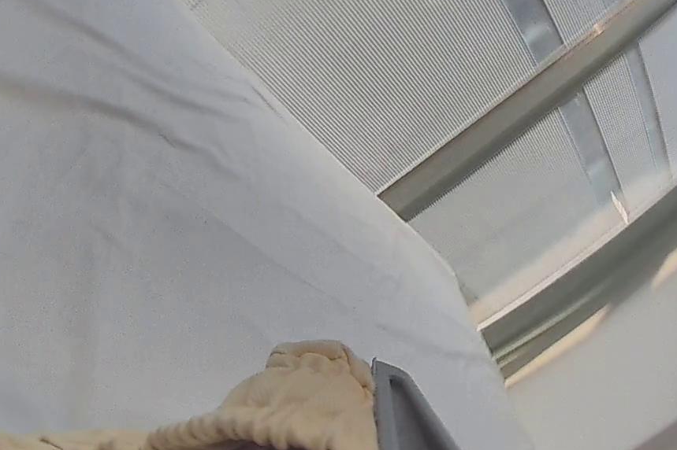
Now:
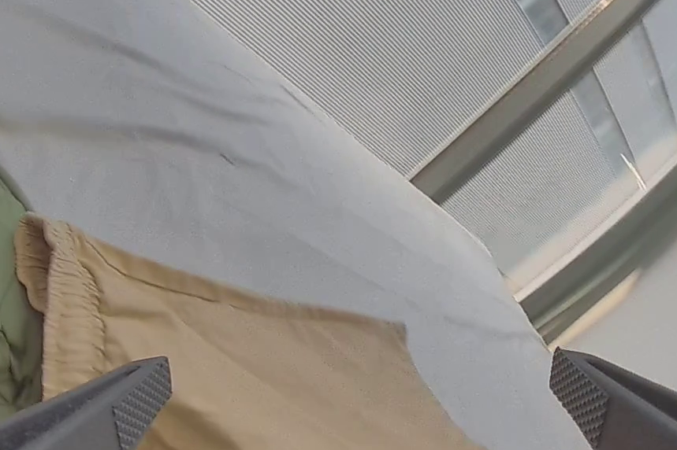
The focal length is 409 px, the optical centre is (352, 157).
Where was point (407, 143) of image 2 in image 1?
[386, 155]
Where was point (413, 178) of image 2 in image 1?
[383, 190]
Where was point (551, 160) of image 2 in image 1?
[526, 186]
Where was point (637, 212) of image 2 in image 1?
[612, 247]
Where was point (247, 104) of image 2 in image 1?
[208, 95]
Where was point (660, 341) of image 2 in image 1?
[624, 380]
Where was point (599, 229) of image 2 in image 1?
[572, 261]
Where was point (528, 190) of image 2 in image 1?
[501, 215]
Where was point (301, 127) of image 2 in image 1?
[264, 125]
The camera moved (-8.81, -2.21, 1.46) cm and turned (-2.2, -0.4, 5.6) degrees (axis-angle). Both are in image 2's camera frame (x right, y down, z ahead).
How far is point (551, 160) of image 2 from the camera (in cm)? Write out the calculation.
Same point in image 1: (526, 186)
Lens distortion: too large to triangulate
Estimated depth ≈ 159.1 cm
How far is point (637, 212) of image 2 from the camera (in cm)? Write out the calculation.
Same point in image 1: (612, 247)
Lens distortion: too large to triangulate
Estimated depth ≈ 174.2 cm
